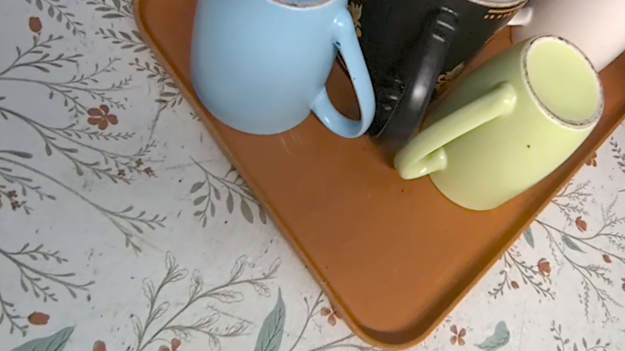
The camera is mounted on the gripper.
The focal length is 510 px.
Query: Hey, quick question: would the yellow-green mug at (517, 114) be narrow enough for the gripper if the fingers open to 10 cm? Yes or no?
Result: Yes.
Query: In this photo, which way must the yellow-green mug at (517, 114) travel vertically to reach the orange tray at (396, 249): up or down?
Result: down
Query: Regarding the picture, is the orange tray at (396, 249) down or up from the light blue mug at (274, 26)?
Result: down
Query: Going by the photo, to move the orange tray at (396, 249) to where the yellow-green mug at (517, 114) is, would you go right or left?
Result: right
Query: Direction check: does moving the orange tray at (396, 249) to the light blue mug at (274, 26) mean going left or right in the image?
Result: left
